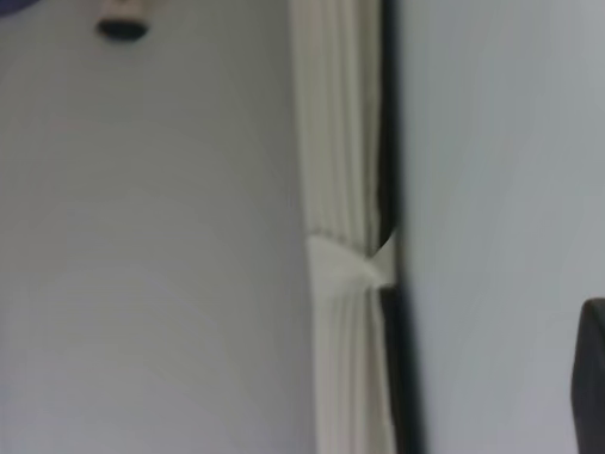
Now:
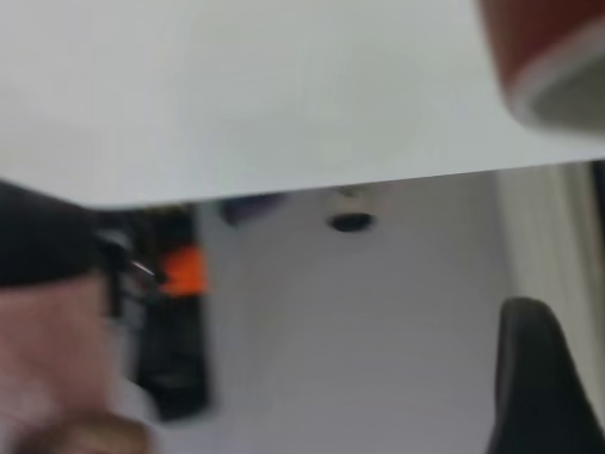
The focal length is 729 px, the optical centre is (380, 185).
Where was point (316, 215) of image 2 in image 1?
[81, 19]
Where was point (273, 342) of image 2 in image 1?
[28, 152]
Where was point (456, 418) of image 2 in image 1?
[226, 231]
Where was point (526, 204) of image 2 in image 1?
[310, 16]
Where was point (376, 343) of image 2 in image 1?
[146, 157]
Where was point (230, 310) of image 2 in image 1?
out of view
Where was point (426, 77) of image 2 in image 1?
out of view
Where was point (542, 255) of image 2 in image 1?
[321, 67]
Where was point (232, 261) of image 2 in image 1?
out of view
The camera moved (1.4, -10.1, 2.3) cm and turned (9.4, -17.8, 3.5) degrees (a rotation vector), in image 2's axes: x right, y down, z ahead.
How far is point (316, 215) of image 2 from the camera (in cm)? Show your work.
In image 1: (81, 19)
Lens distortion: small
With the camera's turn undone = (81, 19) rotated by (-9.4, 17.8, -3.5) degrees = (321, 160)
Shift in y = 160 − 215 = -55 px
Pixels from centre = 160 − 185 = -25 px
Depth = (focal length × move down − pixels from centre × move ahead) / shift = (729 × (-10.1) − (-25) × 2.3) / (-55) = (-7362.9 − (-57.5)) / (-55) = -7305.4 / (-55) = 132.8 cm
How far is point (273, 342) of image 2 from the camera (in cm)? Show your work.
In image 1: (28, 152)
Lens distortion: small
With the camera's turn undone = (28, 152) rotated by (-9.4, 17.8, -3.5) degrees = (279, 284)
Shift in y = 284 − 342 = -58 px
Pixels from centre = 284 − 185 = 99 px
Depth = (focal length × move down − pixels from centre × move ahead) / shift = (729 × (-10.1) − 99 × 2.3) / (-58) = (-7362.9 − 227.7) / (-58) = -7590.6 / (-58) = 130.9 cm
